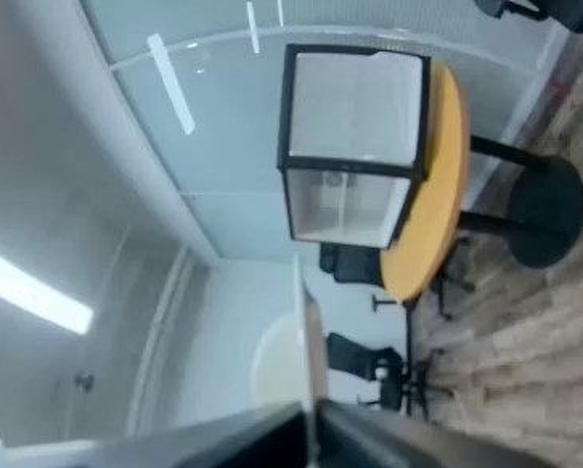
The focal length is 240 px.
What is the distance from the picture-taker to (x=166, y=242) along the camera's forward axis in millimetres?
2716

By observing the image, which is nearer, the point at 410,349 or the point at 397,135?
the point at 397,135

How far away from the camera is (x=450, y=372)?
52.36 inches

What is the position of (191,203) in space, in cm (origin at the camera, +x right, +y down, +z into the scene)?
(-87.9, -28.8, 212.4)

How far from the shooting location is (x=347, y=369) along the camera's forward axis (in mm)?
1847

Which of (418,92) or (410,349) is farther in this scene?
(410,349)

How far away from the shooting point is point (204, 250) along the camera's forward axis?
8.977 ft

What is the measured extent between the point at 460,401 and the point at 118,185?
3.214 meters

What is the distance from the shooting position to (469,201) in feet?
4.913

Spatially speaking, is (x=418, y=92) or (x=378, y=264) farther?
(x=378, y=264)

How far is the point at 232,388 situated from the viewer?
6.802 ft

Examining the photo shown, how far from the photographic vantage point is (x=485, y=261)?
1.245m

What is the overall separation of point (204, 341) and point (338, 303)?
5.031 ft

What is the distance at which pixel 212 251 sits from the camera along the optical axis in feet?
8.964

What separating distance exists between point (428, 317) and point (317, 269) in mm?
1320

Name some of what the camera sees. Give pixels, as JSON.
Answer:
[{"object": "plate", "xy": [312, 348]}]

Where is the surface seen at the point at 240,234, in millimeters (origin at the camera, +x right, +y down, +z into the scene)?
(-504, -7, 2390)

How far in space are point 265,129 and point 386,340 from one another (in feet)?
7.136
